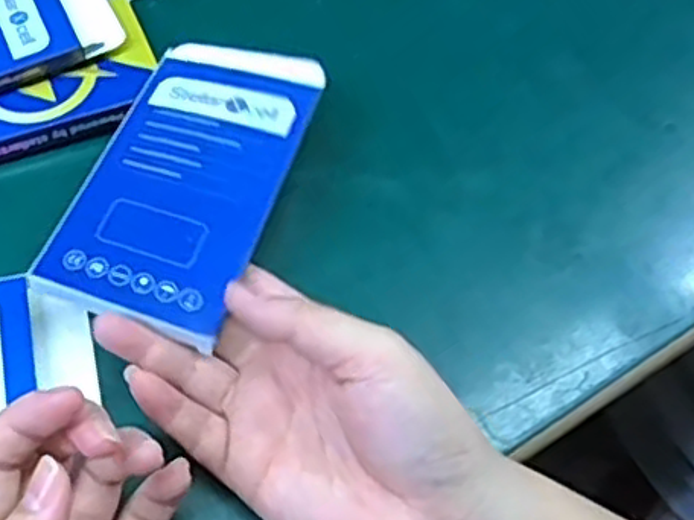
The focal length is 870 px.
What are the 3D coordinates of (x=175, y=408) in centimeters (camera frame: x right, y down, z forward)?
(-6.3, 5.5, 31.6)

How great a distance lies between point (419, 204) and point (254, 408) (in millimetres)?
146

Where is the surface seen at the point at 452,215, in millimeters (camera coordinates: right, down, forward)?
(46, -21, 424)

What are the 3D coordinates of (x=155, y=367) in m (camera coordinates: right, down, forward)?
(-0.072, 0.041, 0.323)

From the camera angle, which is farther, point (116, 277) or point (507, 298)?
point (507, 298)

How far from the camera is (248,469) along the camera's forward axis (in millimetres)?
317

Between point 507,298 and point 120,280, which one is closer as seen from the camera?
point 120,280

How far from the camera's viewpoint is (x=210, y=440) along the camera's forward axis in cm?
32.1

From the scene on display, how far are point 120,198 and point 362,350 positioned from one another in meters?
0.121

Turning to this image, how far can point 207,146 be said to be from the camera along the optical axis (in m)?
0.368

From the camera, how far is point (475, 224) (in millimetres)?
429

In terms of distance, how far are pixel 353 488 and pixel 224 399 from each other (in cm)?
5.9

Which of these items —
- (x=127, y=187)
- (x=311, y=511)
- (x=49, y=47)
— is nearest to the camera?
(x=311, y=511)

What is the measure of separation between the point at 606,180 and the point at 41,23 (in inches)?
11.15

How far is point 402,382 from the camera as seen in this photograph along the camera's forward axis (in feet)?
0.993

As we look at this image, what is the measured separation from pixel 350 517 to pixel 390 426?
37mm

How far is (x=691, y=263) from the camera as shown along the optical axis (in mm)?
421

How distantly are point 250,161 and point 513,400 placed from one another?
144mm

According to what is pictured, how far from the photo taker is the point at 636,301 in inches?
16.04

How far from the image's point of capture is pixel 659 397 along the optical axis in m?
0.754

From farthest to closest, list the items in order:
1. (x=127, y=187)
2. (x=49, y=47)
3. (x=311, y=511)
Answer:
(x=49, y=47), (x=127, y=187), (x=311, y=511)

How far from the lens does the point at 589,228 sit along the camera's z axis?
0.434m
